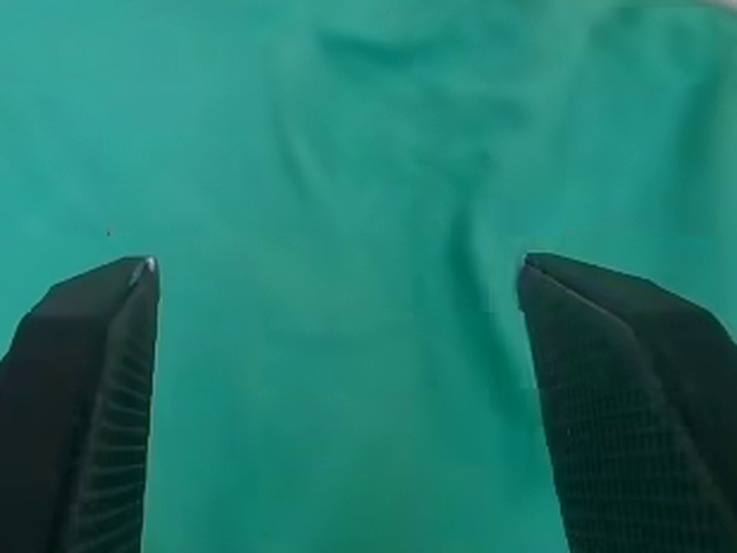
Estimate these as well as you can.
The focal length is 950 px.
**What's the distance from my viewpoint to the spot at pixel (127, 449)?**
8.0 cm.

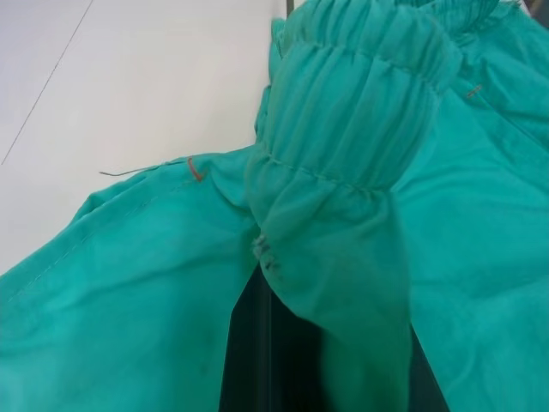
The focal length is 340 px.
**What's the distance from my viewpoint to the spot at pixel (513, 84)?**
17.1 cm.

